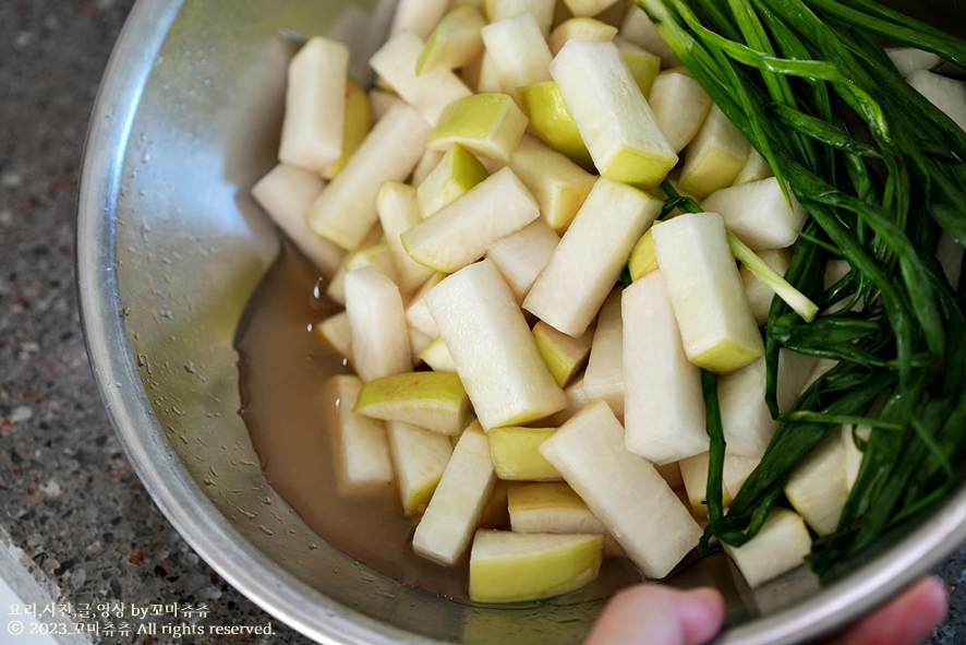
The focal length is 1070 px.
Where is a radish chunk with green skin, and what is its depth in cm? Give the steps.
Position in the image: (659, 378)
Edge pixels: (643, 277), (674, 461)
Apparent size = sqrt((674 - 643)^2 + (461 - 277)^2) = 187 px
Real size: about 5.0 cm
Depth = focal length * real size / apparent size = 1070 * 5.0 / 187 = 28.6 cm
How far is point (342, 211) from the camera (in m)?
0.36
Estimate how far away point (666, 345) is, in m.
0.29
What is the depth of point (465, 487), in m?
0.31
